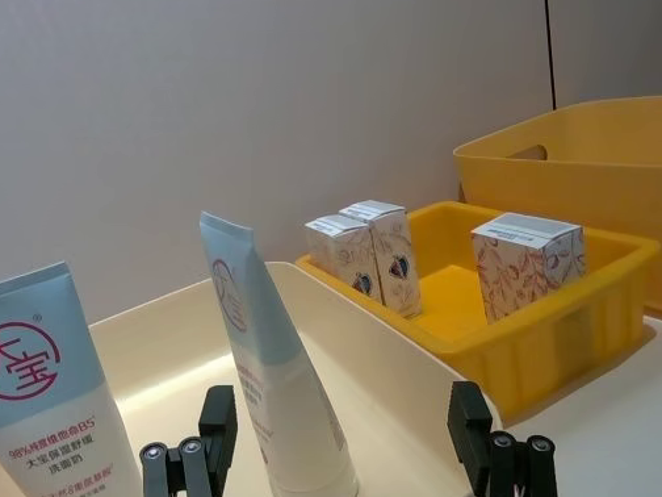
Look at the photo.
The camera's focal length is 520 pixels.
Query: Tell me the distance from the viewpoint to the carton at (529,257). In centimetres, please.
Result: Approximately 31.1 cm.
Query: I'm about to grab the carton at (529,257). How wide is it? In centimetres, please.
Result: Approximately 7.3 cm.
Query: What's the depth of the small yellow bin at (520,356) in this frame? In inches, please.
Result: Approximately 12.2 in.
